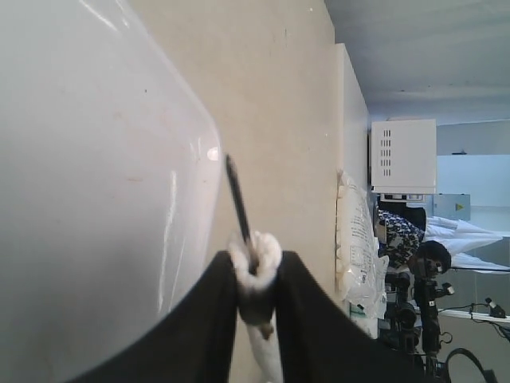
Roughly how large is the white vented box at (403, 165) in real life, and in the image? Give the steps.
Actual size ≈ 28.8 cm
Opposite edges: (403, 120), (403, 194)
Apparent size = 194 − 120 = 74 px
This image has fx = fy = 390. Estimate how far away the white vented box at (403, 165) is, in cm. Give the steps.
Depth = focal length × actual size / apparent size = 390 × 28.8 / 74 = 151.8 cm
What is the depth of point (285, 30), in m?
0.509
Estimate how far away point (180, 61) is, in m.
0.253
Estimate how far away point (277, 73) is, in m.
0.465
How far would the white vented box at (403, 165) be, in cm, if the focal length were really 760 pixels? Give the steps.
Depth = focal length × actual size / apparent size = 760 × 28.8 / 74 = 295.8 cm
